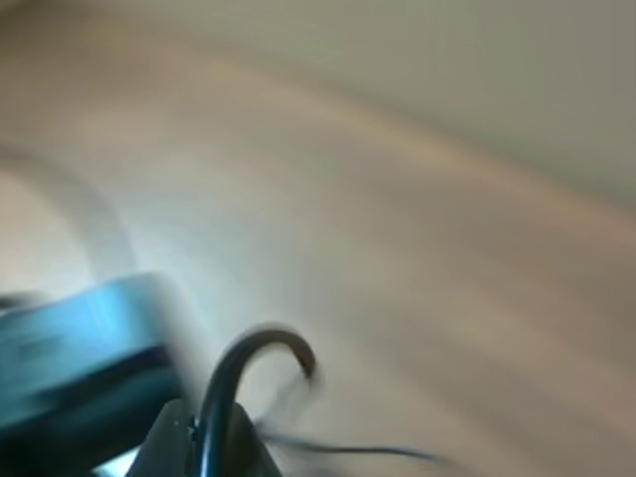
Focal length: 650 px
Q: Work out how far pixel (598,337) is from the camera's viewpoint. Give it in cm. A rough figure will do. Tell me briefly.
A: From where the picture was taken, pixel (598,337) is about 50 cm away.
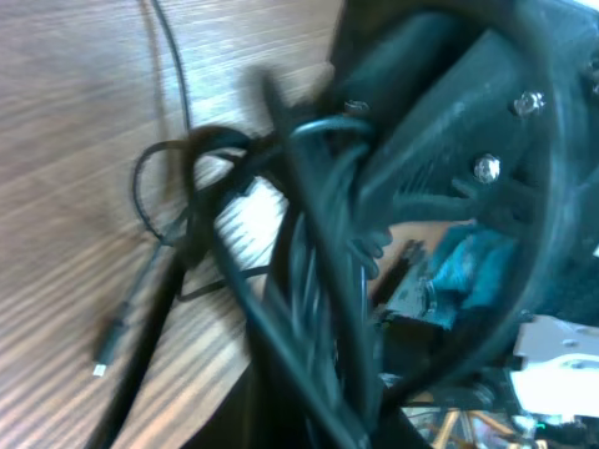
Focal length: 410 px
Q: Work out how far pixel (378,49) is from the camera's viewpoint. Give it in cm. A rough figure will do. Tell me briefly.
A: From where the picture was taken, pixel (378,49) is about 9 cm away.
